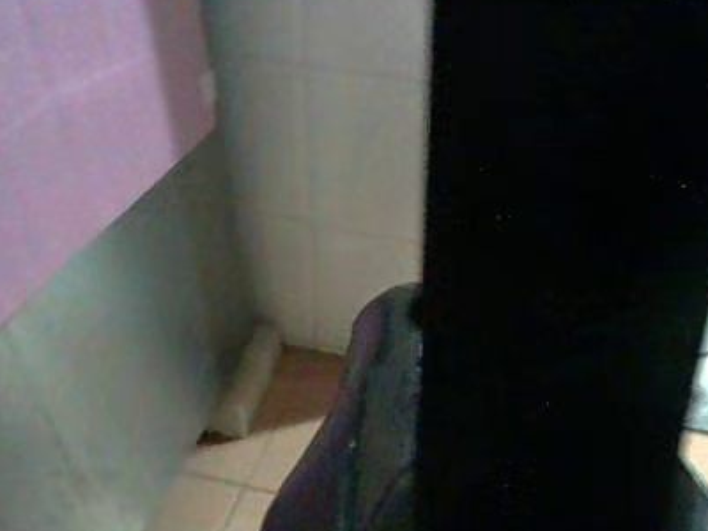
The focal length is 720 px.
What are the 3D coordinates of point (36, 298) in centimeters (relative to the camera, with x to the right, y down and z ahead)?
(-25.0, 2.7, 60.1)

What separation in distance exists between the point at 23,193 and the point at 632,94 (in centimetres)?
57.3

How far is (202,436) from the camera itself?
1.014 metres

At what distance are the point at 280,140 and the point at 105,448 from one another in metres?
0.434

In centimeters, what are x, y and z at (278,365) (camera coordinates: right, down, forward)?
(-11.3, 15.6, 112.6)

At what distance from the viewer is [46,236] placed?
58.7 cm

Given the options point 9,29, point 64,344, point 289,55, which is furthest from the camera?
point 289,55

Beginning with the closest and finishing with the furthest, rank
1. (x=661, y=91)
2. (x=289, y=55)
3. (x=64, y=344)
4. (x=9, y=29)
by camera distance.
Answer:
(x=661, y=91), (x=9, y=29), (x=64, y=344), (x=289, y=55)

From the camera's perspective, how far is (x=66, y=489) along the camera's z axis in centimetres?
69.3

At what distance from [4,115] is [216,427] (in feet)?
1.858

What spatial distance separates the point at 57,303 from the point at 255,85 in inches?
16.17

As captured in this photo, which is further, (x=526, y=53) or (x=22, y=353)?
(x=22, y=353)

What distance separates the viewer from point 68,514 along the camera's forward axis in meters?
0.702

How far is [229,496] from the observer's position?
93.6 cm

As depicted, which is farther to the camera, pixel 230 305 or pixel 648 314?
pixel 230 305

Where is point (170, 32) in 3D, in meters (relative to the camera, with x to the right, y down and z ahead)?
(-0.174, -0.224, 0.737)

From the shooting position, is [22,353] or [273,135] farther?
[273,135]

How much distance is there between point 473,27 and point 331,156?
905 mm

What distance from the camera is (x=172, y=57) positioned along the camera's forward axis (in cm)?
74.0

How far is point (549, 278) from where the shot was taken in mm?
52

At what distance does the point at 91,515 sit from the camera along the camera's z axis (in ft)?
2.424

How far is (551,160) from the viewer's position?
50mm

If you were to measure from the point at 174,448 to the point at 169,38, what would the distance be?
47.0 cm
